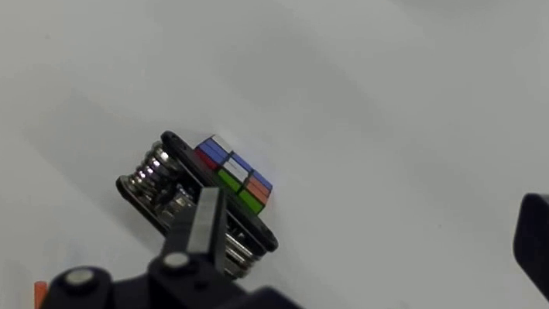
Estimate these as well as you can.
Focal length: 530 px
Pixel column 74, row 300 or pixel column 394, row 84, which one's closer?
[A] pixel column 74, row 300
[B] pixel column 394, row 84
[A] pixel column 74, row 300

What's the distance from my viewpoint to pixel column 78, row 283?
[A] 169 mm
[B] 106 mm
[B] 106 mm

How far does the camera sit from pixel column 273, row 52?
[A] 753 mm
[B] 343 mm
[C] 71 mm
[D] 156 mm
[B] 343 mm

